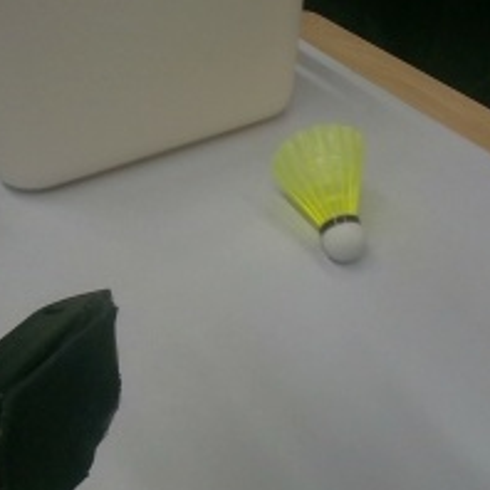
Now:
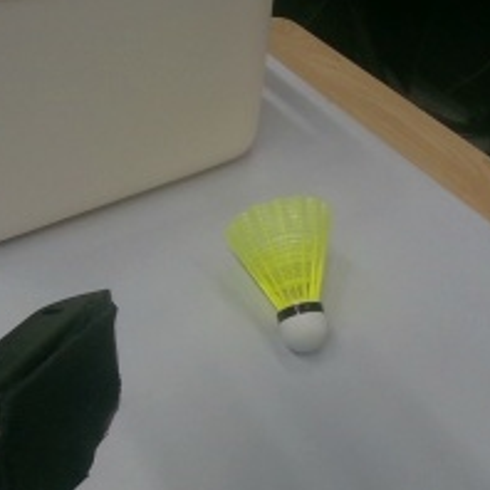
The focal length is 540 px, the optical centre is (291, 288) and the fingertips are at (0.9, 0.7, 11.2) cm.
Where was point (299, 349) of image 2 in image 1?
[339, 258]
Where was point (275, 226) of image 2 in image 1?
[316, 150]
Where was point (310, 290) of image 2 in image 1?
[348, 205]
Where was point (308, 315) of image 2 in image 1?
[346, 226]
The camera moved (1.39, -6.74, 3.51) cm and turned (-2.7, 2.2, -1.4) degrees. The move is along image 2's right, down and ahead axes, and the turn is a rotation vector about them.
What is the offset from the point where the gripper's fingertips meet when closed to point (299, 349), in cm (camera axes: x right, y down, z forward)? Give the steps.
Match in image 1: (339, 258)
Lens distortion: small
Without the rotation = (339, 258) rotated by (2.7, -2.2, 1.4) degrees = (319, 233)
Parallax in y = 233 - 349 = -116 px
Pixels from centre = 233 - 288 = -55 px
Depth = (focal length * move down - pixels from centre * move ahead) / parallax = (540 * (-6.74) - (-55) * 3.51) / (-116) = (-3639.6 - (-193.05)) / (-116) = -3446.55 / (-116) = 29.7 cm
Right of the camera = (x - centre x) * depth / focal length = (299 - 291) * 29.7 / 540 = 0.4 cm
Down from the camera = (y - centre y) * depth / focal length = (349 - 288) * 29.7 / 540 = 3.4 cm
Offset = (right, down, depth) - fingertips = (0.4, 3.4, 29.7) - (0.9, 0.7, 11.2) = (-0.5, 2.7, 18.5) cm
Between the fingers? no
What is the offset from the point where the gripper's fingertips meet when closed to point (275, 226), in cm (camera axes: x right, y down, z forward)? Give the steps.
Match in image 1: (316, 150)
Lens distortion: small
Without the rotation = (316, 150) rotated by (2.7, -2.2, 1.4) degrees = (299, 123)
Parallax in y = 123 - 226 = -103 px
Pixels from centre = 123 - 288 = -165 px
Depth = (focal length * move down - pixels from centre * move ahead) / parallax = (540 * (-6.74) - (-165) * 3.51) / (-103) = (-3639.6 - (-579.15)) / (-103) = -3060.45 / (-103) = 29.7 cm
Right of the camera = (x - centre x) * depth / focal length = (275 - 291) * 29.7 / 540 = -0.9 cm
Down from the camera = (y - centre y) * depth / focal length = (226 - 288) * 29.7 / 540 = -3.4 cm
Offset = (right, down, depth) - fingertips = (-0.9, -3.4, 29.7) - (0.9, 0.7, 11.2) = (-1.8, -4.1, 18.5) cm
Between the fingers? no
